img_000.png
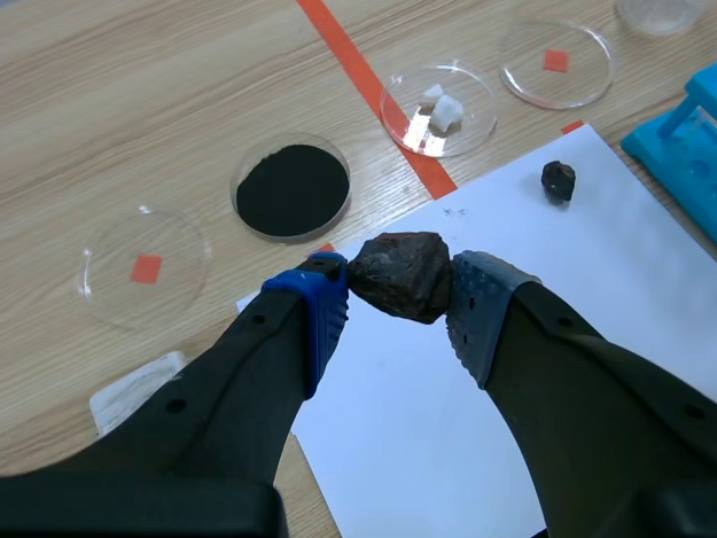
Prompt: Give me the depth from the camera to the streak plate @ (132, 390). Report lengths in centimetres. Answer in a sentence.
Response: Seen from the camera, the streak plate @ (132, 390) lies at a depth of 27.6cm.

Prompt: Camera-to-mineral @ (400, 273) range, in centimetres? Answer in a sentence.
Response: The z-distance from the camera to the mineral @ (400, 273) is 13.5cm.

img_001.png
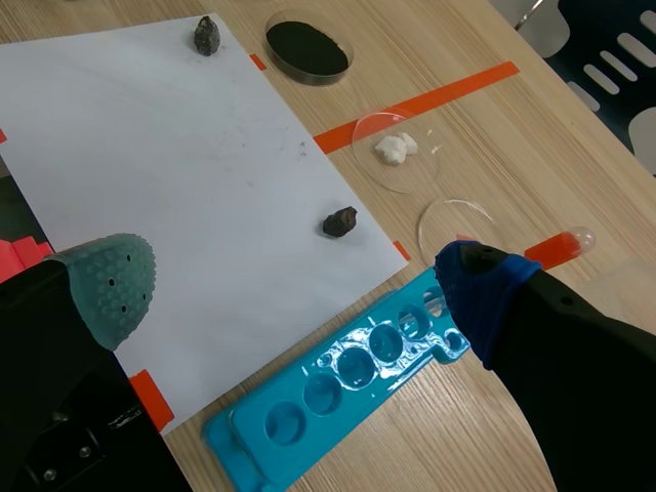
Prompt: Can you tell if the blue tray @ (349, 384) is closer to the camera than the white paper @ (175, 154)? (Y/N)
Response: Y

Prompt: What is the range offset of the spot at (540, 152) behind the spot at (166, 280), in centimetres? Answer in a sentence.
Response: The front-to-back separation from the spot at (166, 280) back to the spot at (540, 152) is 19.0cm.

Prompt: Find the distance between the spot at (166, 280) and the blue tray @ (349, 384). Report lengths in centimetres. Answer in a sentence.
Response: Measured point to point, the spot at (166, 280) and the blue tray @ (349, 384) are 13.5cm apart.

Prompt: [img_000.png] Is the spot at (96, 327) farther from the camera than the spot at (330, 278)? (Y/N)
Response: Y

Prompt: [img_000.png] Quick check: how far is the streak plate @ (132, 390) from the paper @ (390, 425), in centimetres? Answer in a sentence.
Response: The distance separating the streak plate @ (132, 390) and the paper @ (390, 425) is roughly 16.1cm.

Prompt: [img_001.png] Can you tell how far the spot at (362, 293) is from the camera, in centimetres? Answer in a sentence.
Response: The spot at (362, 293) sits 30.4cm from the camera.

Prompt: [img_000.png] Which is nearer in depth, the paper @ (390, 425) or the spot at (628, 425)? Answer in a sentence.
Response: Of the paper @ (390, 425) and the spot at (628, 425), the lower depth value goes to the spot at (628, 425).

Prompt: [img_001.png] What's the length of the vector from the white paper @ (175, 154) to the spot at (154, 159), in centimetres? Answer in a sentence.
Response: A string stretched from the white paper @ (175, 154) to the spot at (154, 159) would measure 1.6cm.

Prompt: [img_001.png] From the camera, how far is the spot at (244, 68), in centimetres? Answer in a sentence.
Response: Judging by eye, the spot at (244, 68) is 35.9cm from the camera.

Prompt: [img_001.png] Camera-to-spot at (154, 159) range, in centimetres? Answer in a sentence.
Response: The spot at (154, 159) lies at roughly 29.4cm from the camera.

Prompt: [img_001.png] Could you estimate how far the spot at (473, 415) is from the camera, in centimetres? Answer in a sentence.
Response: Looking through the camera, the spot at (473, 415) is about 29.1cm away.

